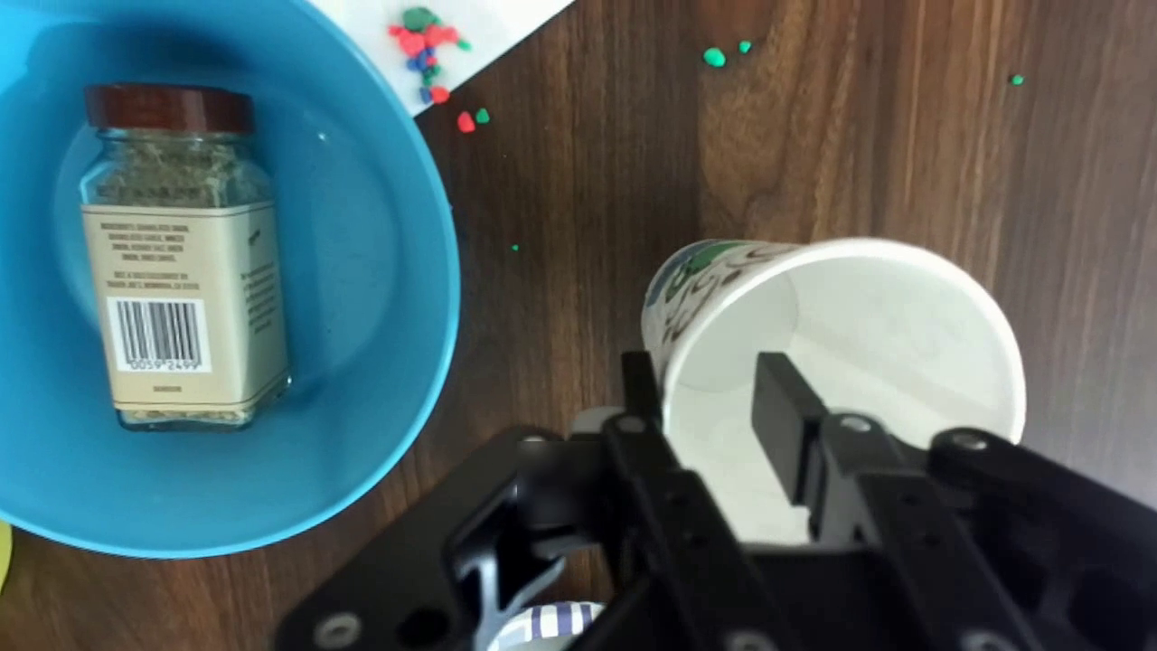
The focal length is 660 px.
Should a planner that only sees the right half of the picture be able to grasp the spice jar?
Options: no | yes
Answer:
no
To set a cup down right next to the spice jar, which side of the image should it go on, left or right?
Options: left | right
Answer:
left
